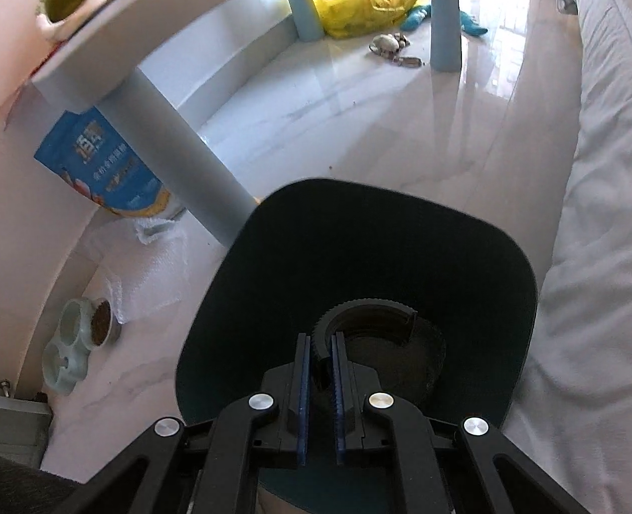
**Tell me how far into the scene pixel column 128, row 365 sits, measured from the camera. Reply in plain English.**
The range from the camera to pixel column 128, row 365 is 53.4 centimeters.

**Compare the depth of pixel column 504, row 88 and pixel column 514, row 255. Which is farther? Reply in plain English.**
Of pixel column 504, row 88 and pixel column 514, row 255, the more remote from the camera is pixel column 504, row 88.

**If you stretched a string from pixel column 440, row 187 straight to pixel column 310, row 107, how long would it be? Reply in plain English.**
Pixel column 310, row 107 lies at a distance from pixel column 440, row 187 of about 37.0 centimeters.

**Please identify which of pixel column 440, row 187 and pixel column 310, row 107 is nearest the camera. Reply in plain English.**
Between pixel column 310, row 107 and pixel column 440, row 187, the nearer to the camera turns out to be pixel column 440, row 187.

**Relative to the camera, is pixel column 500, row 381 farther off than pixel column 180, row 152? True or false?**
False.

